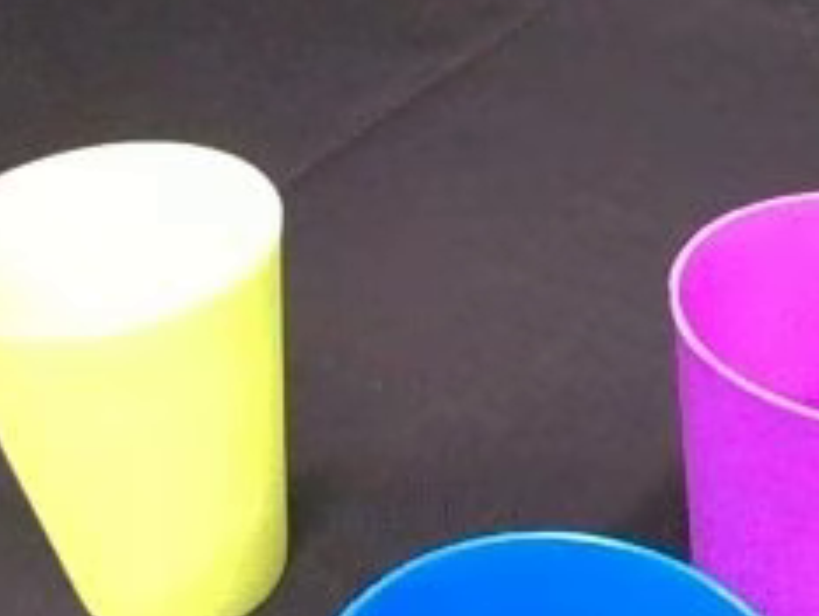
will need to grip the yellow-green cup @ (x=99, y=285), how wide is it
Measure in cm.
roughly 6 cm
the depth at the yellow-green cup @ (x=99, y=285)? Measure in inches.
roughly 11 in
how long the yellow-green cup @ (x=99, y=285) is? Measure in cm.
roughly 9 cm
